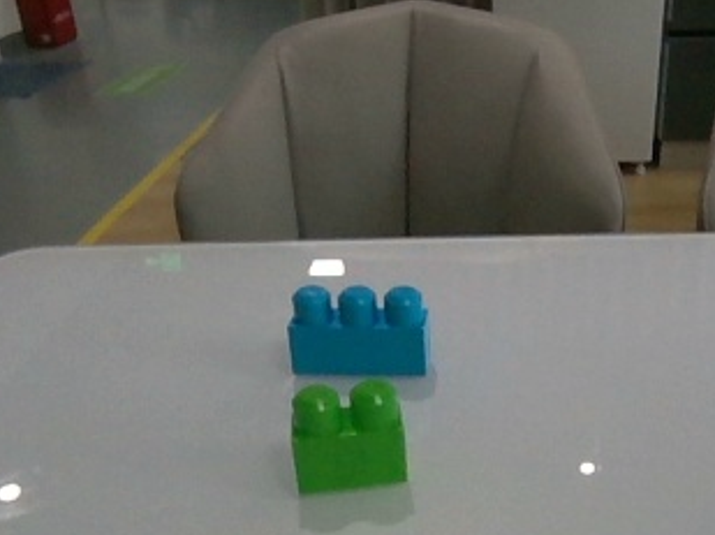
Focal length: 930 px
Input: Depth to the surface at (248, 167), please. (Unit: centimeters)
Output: 104.6 centimeters
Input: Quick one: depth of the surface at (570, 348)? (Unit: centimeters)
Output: 67.2 centimeters
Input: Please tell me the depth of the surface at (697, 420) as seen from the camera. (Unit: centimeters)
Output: 57.2 centimeters
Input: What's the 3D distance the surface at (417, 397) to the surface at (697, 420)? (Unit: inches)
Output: 7.3 inches
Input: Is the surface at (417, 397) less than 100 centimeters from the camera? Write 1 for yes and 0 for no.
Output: 1
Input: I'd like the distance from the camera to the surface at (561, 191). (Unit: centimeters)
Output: 97.6 centimeters
